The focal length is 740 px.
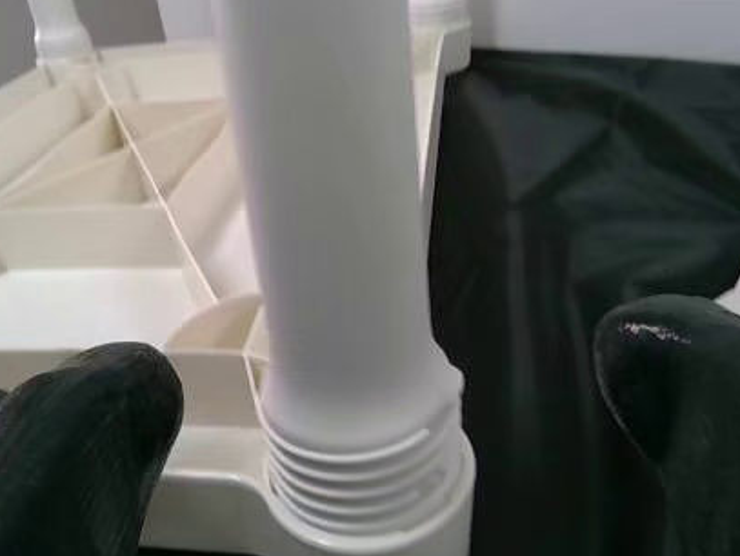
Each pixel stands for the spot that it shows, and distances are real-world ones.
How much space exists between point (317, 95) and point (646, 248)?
0.234 metres

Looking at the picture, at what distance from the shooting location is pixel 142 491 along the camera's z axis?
0.281 ft

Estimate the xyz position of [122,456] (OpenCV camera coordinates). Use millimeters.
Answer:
(-27, 20, 79)

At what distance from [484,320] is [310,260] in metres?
0.141

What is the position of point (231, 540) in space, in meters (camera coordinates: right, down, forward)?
(-0.039, 0.074, 0.205)

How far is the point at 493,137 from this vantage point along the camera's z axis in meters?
0.441

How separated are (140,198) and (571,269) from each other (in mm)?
242

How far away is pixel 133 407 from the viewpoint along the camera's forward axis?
82 millimetres

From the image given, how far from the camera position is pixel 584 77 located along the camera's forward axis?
506 mm

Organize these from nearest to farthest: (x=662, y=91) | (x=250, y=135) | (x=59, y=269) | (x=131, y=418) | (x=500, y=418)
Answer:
(x=131, y=418) < (x=250, y=135) < (x=500, y=418) < (x=59, y=269) < (x=662, y=91)

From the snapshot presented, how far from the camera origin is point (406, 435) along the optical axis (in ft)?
0.577

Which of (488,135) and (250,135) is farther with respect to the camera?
(488,135)

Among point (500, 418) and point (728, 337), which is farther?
point (500, 418)

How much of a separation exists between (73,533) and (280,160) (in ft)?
0.304

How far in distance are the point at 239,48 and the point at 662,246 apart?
0.249m

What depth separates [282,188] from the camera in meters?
0.149

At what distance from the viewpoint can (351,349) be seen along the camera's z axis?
0.167 meters

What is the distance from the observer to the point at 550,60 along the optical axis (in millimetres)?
526

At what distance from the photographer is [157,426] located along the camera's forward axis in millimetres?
90

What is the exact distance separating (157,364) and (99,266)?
0.879 feet

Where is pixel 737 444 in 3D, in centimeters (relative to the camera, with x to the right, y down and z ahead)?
(3.6, 1.6, 7.4)

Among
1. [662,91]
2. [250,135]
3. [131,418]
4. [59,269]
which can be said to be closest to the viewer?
[131,418]

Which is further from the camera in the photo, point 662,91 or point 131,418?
point 662,91
